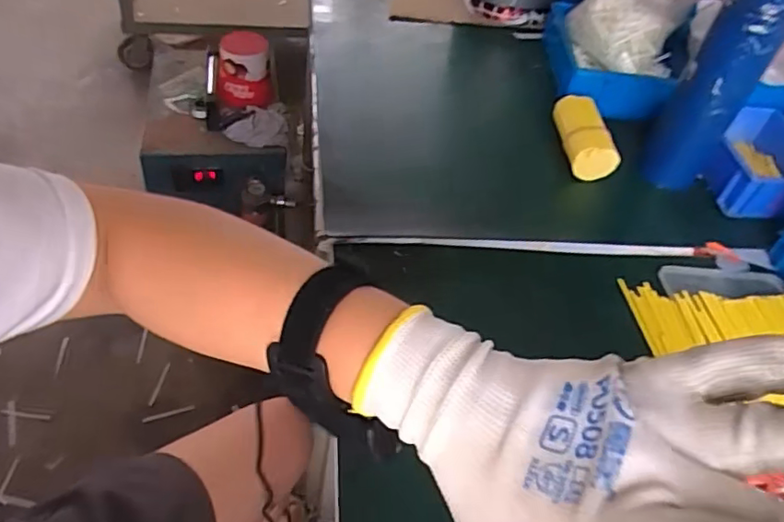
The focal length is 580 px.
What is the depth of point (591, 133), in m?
0.640
